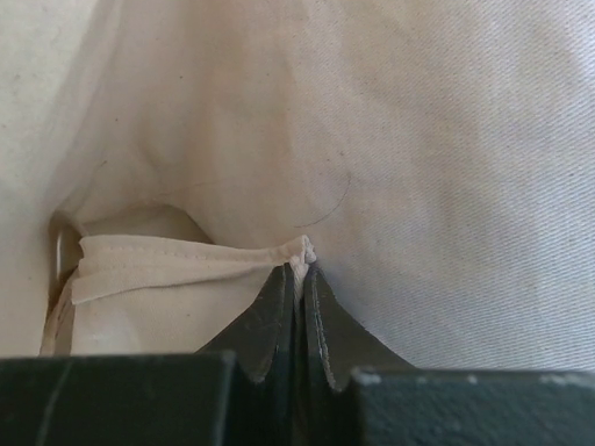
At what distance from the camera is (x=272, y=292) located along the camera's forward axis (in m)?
0.12

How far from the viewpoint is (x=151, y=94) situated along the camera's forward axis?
178 millimetres

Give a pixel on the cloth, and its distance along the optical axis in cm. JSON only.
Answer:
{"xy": [301, 250], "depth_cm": 14.3}

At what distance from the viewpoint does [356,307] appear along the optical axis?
137 millimetres

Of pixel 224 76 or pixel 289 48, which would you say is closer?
pixel 289 48

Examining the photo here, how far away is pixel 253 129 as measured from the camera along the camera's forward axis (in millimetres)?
148

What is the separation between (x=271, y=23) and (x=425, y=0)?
0.05 metres

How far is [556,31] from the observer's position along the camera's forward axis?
0.08m

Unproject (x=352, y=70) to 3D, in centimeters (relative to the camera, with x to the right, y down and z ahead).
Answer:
(1.4, -3.9, 11.6)

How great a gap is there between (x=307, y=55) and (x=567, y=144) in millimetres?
70

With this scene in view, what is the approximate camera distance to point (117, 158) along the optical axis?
0.20 meters

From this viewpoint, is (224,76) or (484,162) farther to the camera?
(224,76)

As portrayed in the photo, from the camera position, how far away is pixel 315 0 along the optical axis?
0.388 feet

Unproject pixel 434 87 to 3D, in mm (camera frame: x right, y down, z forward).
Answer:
(31, -30, 102)

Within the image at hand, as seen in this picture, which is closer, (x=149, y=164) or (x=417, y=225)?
(x=417, y=225)

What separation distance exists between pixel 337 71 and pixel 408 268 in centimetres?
5.5

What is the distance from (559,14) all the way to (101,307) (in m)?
0.16

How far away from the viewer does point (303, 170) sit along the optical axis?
0.14 metres
